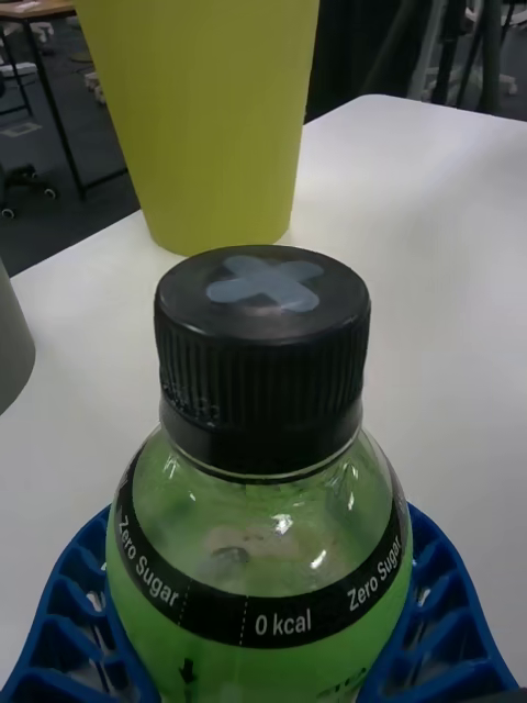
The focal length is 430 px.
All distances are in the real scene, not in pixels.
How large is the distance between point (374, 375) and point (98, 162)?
2.491m

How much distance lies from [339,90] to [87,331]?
1515 millimetres

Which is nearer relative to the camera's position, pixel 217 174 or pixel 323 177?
pixel 217 174

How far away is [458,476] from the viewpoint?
0.264 metres

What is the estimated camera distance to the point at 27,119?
2.996 metres

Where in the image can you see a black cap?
(265, 320)

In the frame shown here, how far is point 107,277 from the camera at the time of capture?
0.415 m

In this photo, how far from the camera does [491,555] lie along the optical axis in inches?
9.10

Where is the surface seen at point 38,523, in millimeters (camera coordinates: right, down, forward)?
(-128, 97, 245)

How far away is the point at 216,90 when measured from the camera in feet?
1.036

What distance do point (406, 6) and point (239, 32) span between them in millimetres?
1190

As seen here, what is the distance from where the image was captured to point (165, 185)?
38.5cm

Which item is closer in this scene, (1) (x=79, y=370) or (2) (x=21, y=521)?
(2) (x=21, y=521)

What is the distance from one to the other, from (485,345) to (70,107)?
3615 mm

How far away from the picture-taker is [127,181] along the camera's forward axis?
2.237m

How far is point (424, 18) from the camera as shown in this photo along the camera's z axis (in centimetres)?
156.9

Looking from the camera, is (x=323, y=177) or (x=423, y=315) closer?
(x=423, y=315)

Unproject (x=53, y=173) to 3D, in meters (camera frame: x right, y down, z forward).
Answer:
(-1.150, -0.996, 2.359)
